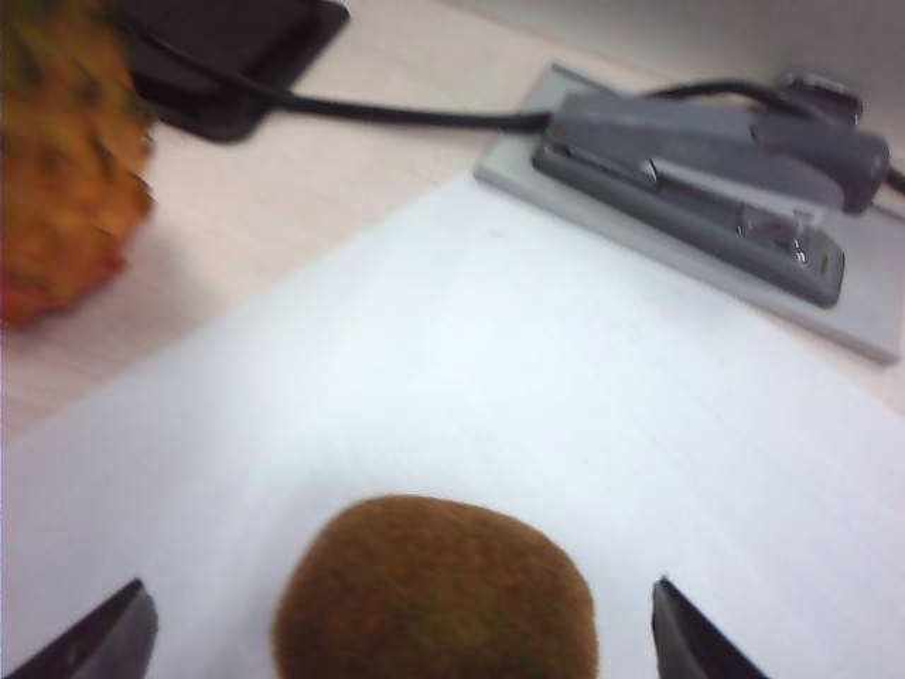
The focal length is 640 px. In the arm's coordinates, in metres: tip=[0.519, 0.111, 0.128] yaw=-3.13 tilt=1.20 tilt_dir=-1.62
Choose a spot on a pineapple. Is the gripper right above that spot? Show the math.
Pineapple: pixel (57, 186)
Going straight down, the gripper lands at: (386, 633)
Error right in the image ≈ -0.091 m
Error up in the image ≈ 0.095 m
Image right, in the arm's axes = (cos(yaw), sin(yaw)) = (cos(-3.13), sin(-3.13)) = (-1.000, -0.012)
Image up, in the arm's axes = (-sin(yaw), cos(yaw)) = (0.012, -1.000)
Move = error right * image right + error up * image up = -0.091 * (-1.000, -0.012) + 0.095 * (0.012, -1.000) = (0.092, -0.094) m
New position = tip + move = (0.519, 0.111) + (0.092, -0.094) = (0.611, 0.017) m
Distance to move = sqrt(0.092^2 + (-0.094)^2) = 0.132 m
Lined up (within 0.02 m)? 0.132 >= 0.02, so no
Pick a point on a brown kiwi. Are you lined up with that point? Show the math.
Brown kiwi: pixel (436, 596)
Going straight down, the gripper lands at: (386, 633)
Error right in the image ≈ 0.009 m
Error up in the image ≈ 0.007 m
Image right, in the arm's axes = (cos(yaw), sin(yaw)) = (cos(-3.13), sin(-3.13)) = (-1.000, -0.012)
Image up, in the arm's axes = (-sin(yaw), cos(yaw)) = (0.012, -1.000)
Move = error right * image right + error up * image up = 0.009 * (-1.000, -0.012) + 0.007 * (0.012, -1.000) = (-0.009, -0.007) m
New position = tip + move = (0.519, 0.111) + (-0.009, -0.007) = (0.510, 0.104) m
Distance to move = sqrt((-0.009)^2 + (-0.007)^2) = 0.011 m
Lined up (within 0.02 m)? 0.011 < 0.02, so yes
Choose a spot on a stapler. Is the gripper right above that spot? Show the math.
Stapler: pixel (707, 186)
Going straight down, the gripper lands at: (386, 633)
Error right in the image ≈ 0.111 m
Error up in the image ≈ 0.175 m
Image right, in the arm's axes = (cos(yaw), sin(yaw)) = (cos(-3.13), sin(-3.13)) = (-1.000, -0.012)
Image up, in the arm's axes = (-sin(yaw), cos(yaw)) = (0.012, -1.000)
Move = error right * image right + error up * image up = 0.111 * (-1.000, -0.012) + 0.175 * (0.012, -1.000) = (-0.109, -0.176) m
New position = tip + move = (0.519, 0.111) + (-0.109, -0.176) = (0.410, -0.065) m
Distance to move = sqrt((-0.109)^2 + (-0.176)^2) = 0.207 m
Lined up (within 0.02 m)? 0.207 >= 0.02, so no
